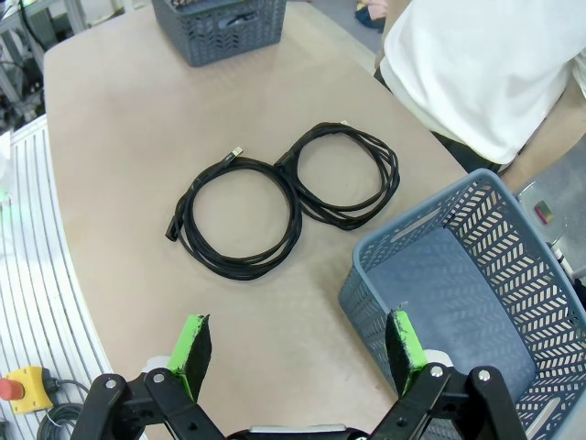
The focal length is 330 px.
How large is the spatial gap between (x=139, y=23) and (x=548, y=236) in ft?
5.143

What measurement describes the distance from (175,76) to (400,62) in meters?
0.416

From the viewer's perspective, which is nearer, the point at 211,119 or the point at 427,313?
the point at 427,313

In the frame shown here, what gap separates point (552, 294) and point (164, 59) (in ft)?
2.512

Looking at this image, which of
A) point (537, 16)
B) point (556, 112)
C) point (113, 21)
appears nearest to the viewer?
point (537, 16)

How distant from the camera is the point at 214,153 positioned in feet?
1.571

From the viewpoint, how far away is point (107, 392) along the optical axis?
0.078 metres

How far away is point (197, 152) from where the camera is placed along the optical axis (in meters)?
0.477

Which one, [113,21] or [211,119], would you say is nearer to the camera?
[211,119]

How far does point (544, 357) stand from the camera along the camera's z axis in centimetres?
34.4

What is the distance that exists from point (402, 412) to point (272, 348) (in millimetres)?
308

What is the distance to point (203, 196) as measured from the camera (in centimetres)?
44.5

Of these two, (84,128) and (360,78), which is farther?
(360,78)

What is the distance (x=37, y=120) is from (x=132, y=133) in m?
0.456

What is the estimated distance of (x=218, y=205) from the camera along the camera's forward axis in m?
0.440

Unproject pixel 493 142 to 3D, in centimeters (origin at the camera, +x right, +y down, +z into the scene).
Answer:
(35.1, -14.8, 49.2)

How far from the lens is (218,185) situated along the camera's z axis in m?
0.455

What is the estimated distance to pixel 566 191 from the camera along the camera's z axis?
1483mm

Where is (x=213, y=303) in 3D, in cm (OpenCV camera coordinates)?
(-9.5, 9.2, 38.3)

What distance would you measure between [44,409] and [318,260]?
524 mm

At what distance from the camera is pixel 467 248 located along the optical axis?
1.413 feet

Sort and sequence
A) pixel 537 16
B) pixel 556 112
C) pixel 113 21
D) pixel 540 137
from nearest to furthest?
pixel 537 16, pixel 556 112, pixel 540 137, pixel 113 21

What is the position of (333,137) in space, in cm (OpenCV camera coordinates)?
(6.4, -14.3, 50.9)
